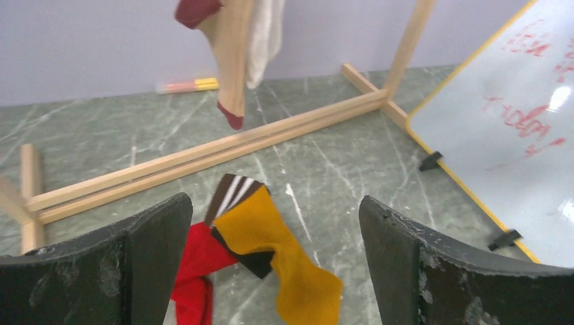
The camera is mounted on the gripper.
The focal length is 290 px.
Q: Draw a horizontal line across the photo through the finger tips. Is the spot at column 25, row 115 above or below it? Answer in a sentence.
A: In the photo, the spot at column 25, row 115 is above the finger tips.
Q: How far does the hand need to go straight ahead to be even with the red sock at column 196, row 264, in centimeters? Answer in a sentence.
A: The along-axis distance from the fingertips to the red sock at column 196, row 264 works out to 3.9 centimeters.
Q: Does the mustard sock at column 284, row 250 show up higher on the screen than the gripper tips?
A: No.
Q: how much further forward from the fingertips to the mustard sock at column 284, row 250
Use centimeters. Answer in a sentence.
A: Projected onto the approach axis, the distance from the fingertips to the mustard sock at column 284, row 250 comes to 5.2 centimeters.
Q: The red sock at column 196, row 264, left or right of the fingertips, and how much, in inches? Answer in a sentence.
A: The left/right gap between the gripper fingers and the red sock at column 196, row 264 measures 3.8 inches to the left.
